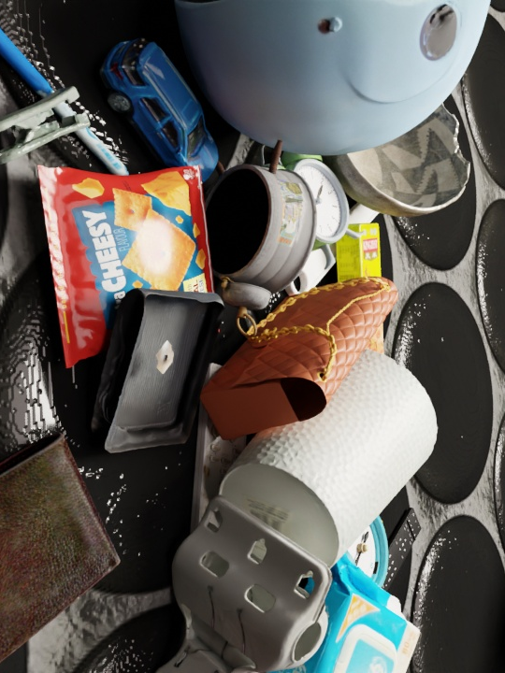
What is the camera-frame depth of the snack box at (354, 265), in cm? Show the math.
Opposite edges: (363, 223), (370, 349)
Real size parallel to the image plane ≈ 12.5 cm
Size in the image = √((370 - 363)² + (349 - 223)²) = 126 px
Focal length ≈ 860 px
Distance from the camera = focal length · real size / size in the image = 860 · 12.5 / 126 = 85.3 cm
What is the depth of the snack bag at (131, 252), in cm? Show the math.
Opposite edges: (69, 168), (69, 368)
Real size parallel to the image plane ≈ 14.3 cm
Size in the image = 368 - 168 = 200 px
Distance from the camera = focal length · real size / size in the image = 860 · 14.3 / 200 = 61.5 cm
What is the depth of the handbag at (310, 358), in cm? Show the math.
Opposite edges: (220, 436), (392, 282)
Real size parallel to the image plane ≈ 18.8 cm
Size in the image = √((392 - 220)² + (436 - 282)²) = 231 px
Distance from the camera = focal length · real size / size in the image = 860 · 18.8 / 231 = 70.0 cm
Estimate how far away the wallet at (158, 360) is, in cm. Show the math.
Opposite edges: (167, 290), (132, 451)
Real size parallel to the image plane ≈ 11.6 cm
Size in the image = √((167 - 132)² + (451 - 290)²) = 165 px
Distance from the camera = focal length · real size / size in the image = 860 · 11.6 / 165 = 60.5 cm
